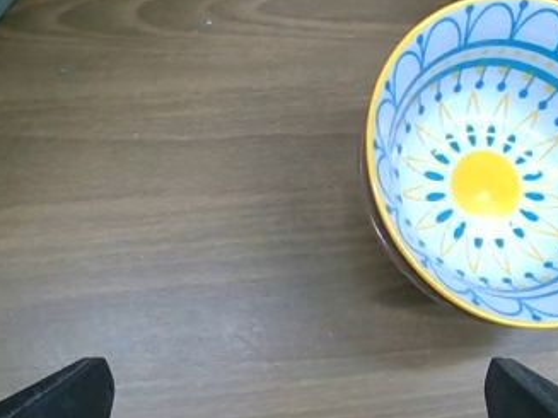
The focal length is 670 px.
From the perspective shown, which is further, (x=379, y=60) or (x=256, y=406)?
(x=379, y=60)

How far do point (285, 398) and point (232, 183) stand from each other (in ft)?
0.324

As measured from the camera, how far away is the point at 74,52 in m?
0.323

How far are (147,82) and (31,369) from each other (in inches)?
5.42

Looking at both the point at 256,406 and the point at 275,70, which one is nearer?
the point at 256,406

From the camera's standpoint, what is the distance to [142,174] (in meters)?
0.307

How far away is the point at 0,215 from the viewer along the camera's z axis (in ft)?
0.983

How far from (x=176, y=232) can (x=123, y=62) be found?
0.085 m

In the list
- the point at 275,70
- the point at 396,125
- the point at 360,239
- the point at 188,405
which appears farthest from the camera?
the point at 275,70

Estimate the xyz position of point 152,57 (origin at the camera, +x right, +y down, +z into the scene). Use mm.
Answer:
(-58, -69, 324)

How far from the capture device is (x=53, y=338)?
11.21 inches

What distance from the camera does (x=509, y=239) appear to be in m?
0.272

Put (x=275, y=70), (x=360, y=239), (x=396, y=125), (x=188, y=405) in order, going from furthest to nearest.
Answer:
(x=275, y=70), (x=360, y=239), (x=188, y=405), (x=396, y=125)

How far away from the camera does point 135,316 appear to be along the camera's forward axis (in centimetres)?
28.9

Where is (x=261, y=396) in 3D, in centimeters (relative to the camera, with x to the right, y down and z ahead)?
(-0.7, 8.0, 28.0)

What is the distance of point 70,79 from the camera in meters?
0.320

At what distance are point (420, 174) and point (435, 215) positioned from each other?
18 mm

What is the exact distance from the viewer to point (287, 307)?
29.2 cm

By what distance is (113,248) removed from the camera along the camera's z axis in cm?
29.7

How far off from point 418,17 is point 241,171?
4.63 inches

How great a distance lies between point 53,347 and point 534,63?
229 millimetres

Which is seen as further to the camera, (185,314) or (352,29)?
(352,29)

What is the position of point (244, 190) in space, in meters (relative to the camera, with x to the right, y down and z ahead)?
(-0.015, -0.008, 0.307)
